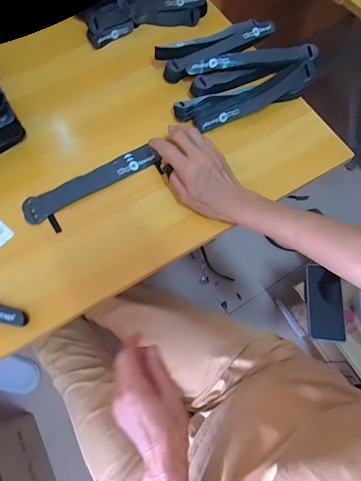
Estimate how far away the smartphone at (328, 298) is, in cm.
68.6
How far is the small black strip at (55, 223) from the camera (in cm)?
42.1
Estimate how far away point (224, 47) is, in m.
0.50
